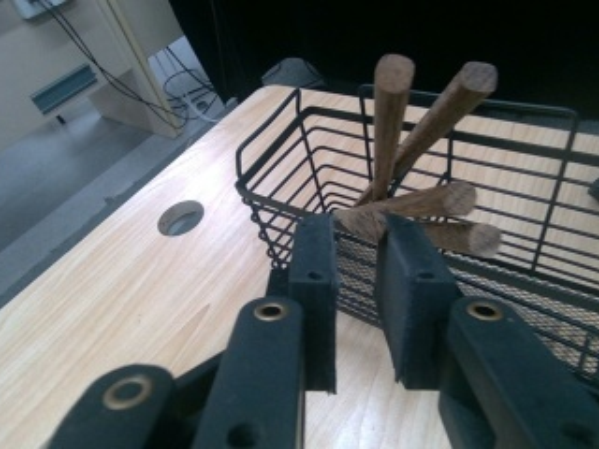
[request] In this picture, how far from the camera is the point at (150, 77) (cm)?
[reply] In this image, the depth of the point at (150, 77) is roughly 152.5 centimeters.
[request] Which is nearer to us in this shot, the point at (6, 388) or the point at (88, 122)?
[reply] The nearer to the camera, of the point at (6, 388) and the point at (88, 122), is the point at (6, 388).
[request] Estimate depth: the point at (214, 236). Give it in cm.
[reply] The z-distance from the camera to the point at (214, 236) is 38.8 centimeters.
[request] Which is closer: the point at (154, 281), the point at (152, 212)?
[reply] Between the point at (154, 281) and the point at (152, 212), the one more in the foreground is the point at (154, 281).
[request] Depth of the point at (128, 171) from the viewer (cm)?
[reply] The distance from the camera to the point at (128, 171) is 161.0 centimeters.
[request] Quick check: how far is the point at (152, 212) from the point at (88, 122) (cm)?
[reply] The point at (152, 212) and the point at (88, 122) sit about 181.7 centimeters from each other.
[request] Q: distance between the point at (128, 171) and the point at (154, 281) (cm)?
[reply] The point at (128, 171) and the point at (154, 281) are 138.3 centimeters apart.
